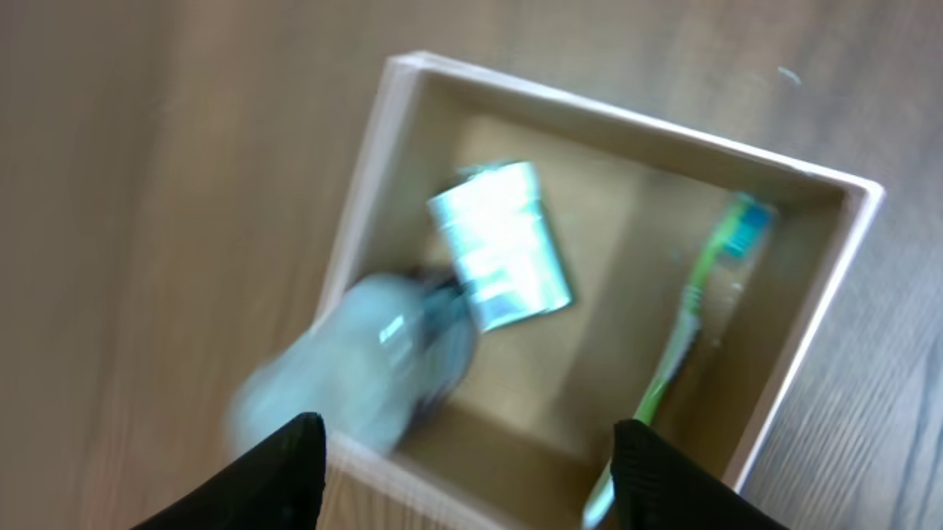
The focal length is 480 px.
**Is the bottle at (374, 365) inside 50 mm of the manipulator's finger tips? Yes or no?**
No

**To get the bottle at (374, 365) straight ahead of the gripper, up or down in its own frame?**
Down

